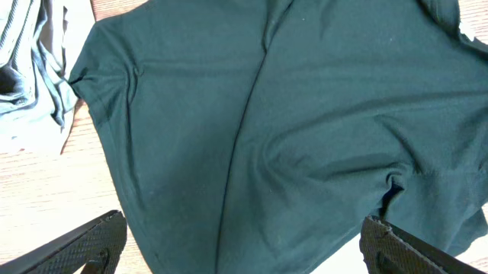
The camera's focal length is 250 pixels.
the fabric at <288, 111> L/R:
Right
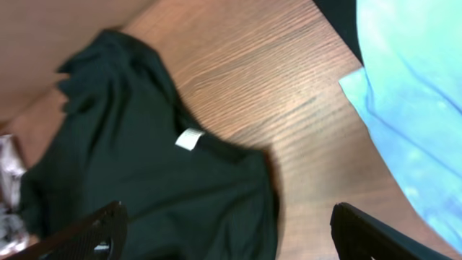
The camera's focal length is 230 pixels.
the dark fabric at <195, 194> L/R:
Left
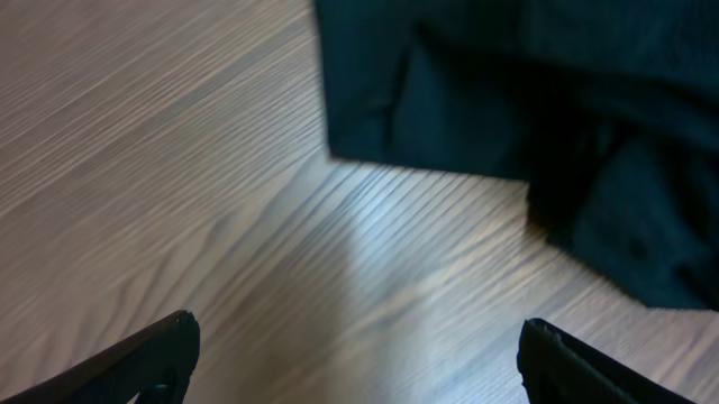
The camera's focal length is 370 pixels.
the dark fabric at <553, 93> L/R:
Right
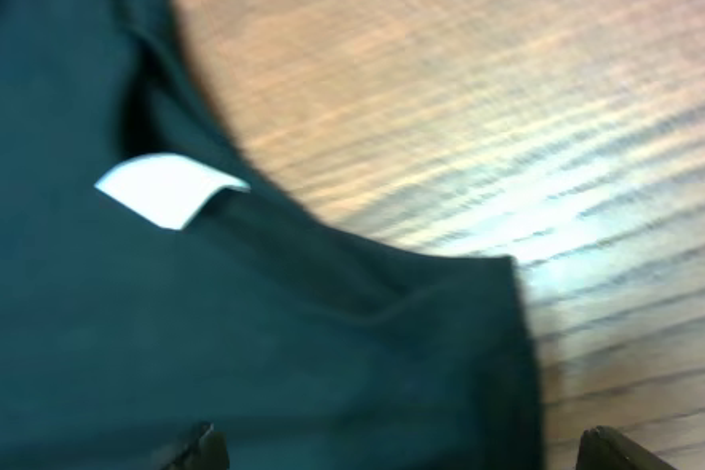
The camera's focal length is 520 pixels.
the dark fabric at <98, 329> L/R:
Left
